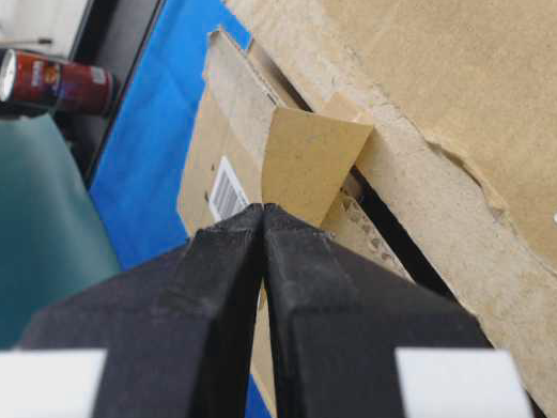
how far away is the point at <509, 214> from the camera in this shot -> 169mm
how far away is the point at <245, 92> from the camera in this shot -> 262mm
how far away is the point at <393, 49> from the camera in this shot -> 208mm
